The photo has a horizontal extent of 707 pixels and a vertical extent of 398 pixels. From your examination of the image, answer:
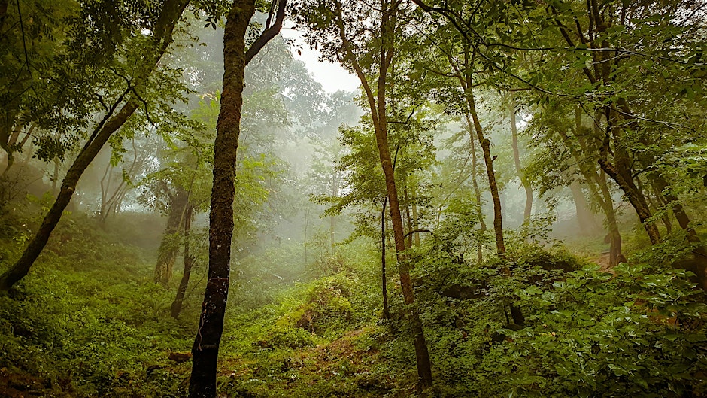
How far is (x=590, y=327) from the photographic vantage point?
2.70m

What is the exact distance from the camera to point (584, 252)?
16.6 meters

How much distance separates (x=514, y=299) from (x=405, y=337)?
2619 millimetres

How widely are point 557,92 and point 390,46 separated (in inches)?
166

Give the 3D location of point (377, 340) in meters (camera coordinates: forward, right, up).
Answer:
(8.50, 0.66, -3.93)

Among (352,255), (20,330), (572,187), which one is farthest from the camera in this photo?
(572,187)

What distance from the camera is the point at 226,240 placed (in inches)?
140

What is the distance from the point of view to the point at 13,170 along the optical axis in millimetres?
17000

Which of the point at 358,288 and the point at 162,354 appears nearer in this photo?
the point at 162,354

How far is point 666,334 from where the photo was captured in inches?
88.2

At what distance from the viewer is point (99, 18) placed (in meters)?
4.83

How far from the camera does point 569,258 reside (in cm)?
955

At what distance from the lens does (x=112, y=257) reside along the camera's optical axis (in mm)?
16031

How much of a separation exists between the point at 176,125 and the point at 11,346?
4.95 meters

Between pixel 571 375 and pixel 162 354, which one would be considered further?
pixel 162 354

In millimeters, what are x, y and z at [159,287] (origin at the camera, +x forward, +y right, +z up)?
(12758, -8111, -3703)

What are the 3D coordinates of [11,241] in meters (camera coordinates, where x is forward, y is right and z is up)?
(9.37, -10.47, -1.29)

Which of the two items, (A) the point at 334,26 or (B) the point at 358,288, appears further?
(B) the point at 358,288

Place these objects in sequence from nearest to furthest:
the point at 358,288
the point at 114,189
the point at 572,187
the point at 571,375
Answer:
1. the point at 571,375
2. the point at 358,288
3. the point at 572,187
4. the point at 114,189

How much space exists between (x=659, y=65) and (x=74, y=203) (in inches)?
1141

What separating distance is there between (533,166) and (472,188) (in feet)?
34.6

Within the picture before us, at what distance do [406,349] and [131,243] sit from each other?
21.8 metres

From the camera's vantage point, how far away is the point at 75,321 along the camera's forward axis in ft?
23.8
